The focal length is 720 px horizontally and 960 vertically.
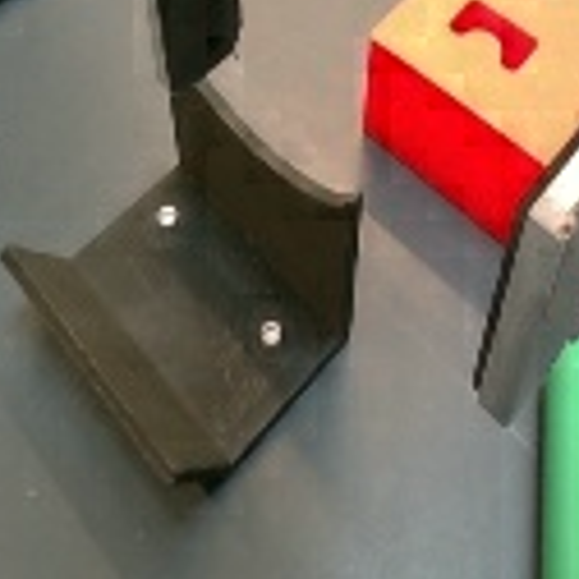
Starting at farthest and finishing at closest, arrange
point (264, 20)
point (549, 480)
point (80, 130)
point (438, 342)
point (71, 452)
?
1. point (264, 20)
2. point (80, 130)
3. point (438, 342)
4. point (71, 452)
5. point (549, 480)

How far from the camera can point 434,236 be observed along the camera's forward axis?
37.1 centimetres

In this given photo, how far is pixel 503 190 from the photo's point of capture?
0.35 meters

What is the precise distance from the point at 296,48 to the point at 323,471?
21.4cm

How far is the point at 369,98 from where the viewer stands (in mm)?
391

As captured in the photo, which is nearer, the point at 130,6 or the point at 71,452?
the point at 71,452

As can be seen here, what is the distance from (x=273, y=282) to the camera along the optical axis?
1.142 ft

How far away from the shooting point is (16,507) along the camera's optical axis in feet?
0.99

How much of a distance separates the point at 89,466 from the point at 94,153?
145 mm

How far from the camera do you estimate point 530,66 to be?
356mm

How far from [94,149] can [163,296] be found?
0.10 meters

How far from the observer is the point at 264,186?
0.33 meters

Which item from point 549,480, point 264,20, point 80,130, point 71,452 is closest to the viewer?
point 549,480

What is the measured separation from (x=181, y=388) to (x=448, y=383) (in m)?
0.12

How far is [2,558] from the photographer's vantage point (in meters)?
0.29

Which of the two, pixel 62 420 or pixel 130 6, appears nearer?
pixel 62 420

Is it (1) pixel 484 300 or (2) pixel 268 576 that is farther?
(1) pixel 484 300

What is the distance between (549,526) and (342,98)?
22.0 centimetres

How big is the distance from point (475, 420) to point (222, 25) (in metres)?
0.19

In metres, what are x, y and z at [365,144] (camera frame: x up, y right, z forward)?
(0.060, 0.042, 0.402)

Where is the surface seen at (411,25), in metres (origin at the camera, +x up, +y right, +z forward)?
(0.102, 0.063, 0.371)

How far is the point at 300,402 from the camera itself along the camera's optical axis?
0.33 meters

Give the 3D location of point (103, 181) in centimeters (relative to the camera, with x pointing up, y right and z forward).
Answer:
(4.3, -10.0, 38.9)
